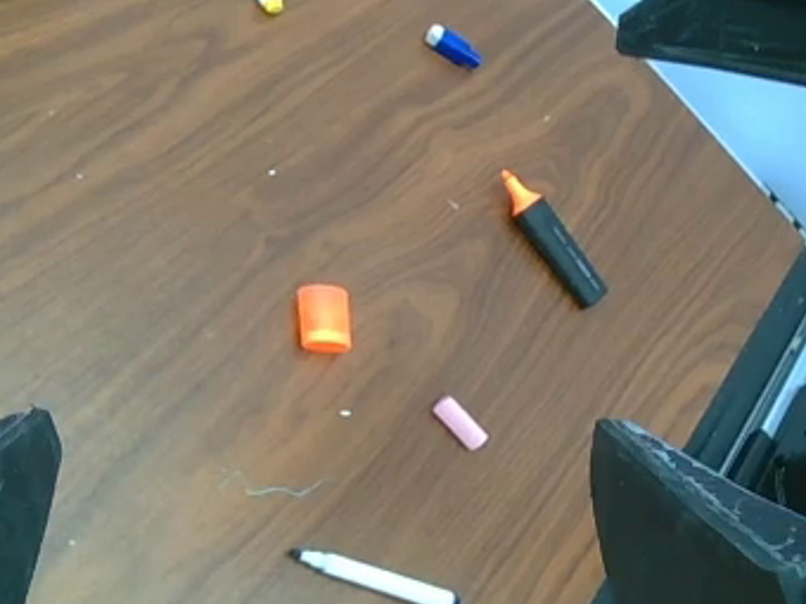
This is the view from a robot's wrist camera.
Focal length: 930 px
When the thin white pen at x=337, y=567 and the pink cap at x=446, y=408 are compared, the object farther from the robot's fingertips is the pink cap.
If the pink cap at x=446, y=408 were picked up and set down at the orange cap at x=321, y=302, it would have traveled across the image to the left.
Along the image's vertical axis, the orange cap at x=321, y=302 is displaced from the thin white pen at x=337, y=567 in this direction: up.
